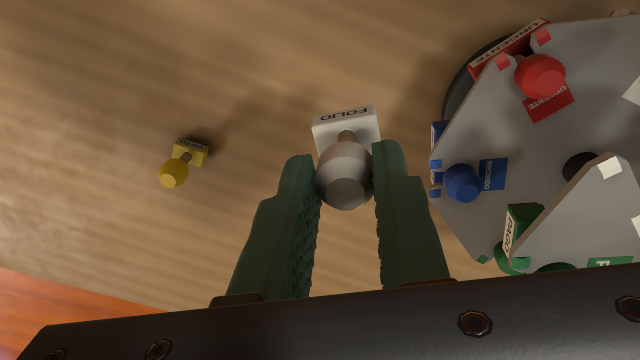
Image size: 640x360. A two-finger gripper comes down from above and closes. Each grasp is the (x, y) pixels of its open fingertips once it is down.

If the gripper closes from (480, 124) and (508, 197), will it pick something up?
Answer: No

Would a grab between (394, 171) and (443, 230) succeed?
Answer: No

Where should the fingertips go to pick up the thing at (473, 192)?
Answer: [[428, 191], [492, 164]]

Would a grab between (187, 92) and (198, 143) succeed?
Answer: No

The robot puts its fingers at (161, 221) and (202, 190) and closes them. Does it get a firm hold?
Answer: No

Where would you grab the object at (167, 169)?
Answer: [[161, 147], [202, 177]]

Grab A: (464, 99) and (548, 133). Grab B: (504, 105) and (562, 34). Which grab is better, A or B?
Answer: B

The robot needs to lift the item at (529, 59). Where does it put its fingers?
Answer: [[505, 105], [564, 37]]

